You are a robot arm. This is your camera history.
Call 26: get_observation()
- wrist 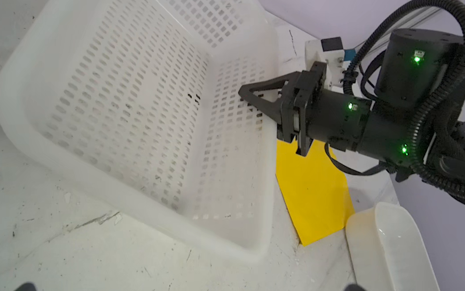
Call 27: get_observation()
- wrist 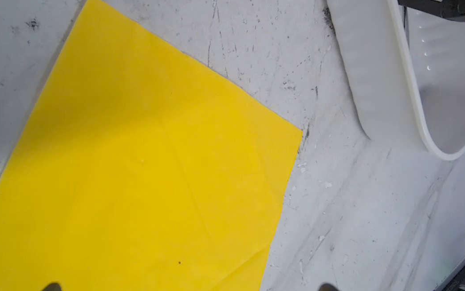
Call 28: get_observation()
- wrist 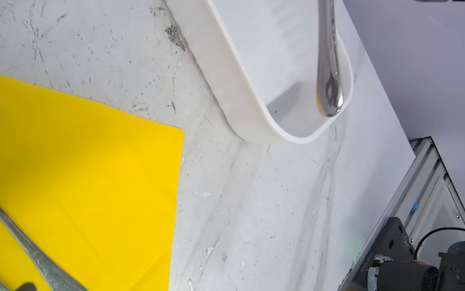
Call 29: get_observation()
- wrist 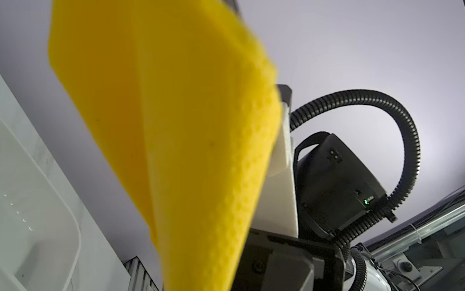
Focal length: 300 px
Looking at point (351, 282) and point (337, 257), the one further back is point (351, 282).
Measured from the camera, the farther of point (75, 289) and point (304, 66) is point (304, 66).
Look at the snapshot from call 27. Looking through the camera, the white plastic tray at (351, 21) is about 11.3 in away.
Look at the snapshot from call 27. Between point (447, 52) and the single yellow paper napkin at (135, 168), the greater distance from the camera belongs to point (447, 52).
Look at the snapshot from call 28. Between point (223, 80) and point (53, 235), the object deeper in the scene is point (223, 80).
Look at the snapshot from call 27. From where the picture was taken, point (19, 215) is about 6.3 in away.
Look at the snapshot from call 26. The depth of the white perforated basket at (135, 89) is 14.4 in.
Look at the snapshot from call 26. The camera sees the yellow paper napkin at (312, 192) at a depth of 22.0 in.
